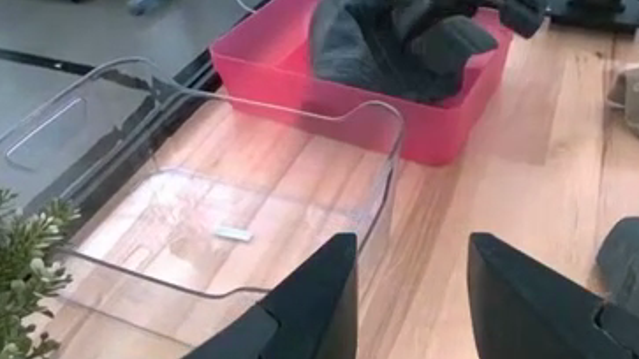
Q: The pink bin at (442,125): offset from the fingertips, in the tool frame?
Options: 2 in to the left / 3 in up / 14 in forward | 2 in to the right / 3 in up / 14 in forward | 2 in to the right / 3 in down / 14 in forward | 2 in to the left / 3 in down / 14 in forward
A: 2 in to the right / 3 in down / 14 in forward
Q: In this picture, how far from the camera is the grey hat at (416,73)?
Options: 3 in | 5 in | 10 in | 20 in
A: 20 in
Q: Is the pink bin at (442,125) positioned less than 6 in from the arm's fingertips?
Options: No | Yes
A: No
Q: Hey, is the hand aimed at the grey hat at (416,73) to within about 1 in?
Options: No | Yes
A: No
